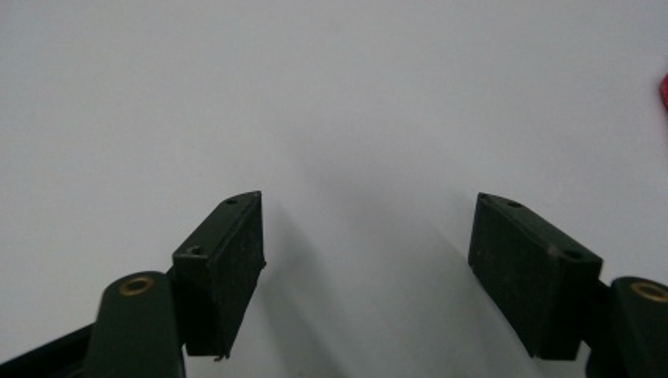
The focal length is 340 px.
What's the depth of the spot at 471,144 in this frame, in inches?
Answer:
about 5.1 inches
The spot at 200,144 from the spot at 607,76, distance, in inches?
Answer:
about 6.8 inches
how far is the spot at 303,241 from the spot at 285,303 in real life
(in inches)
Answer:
about 0.8 inches
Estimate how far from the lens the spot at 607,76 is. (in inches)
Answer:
about 5.6 inches
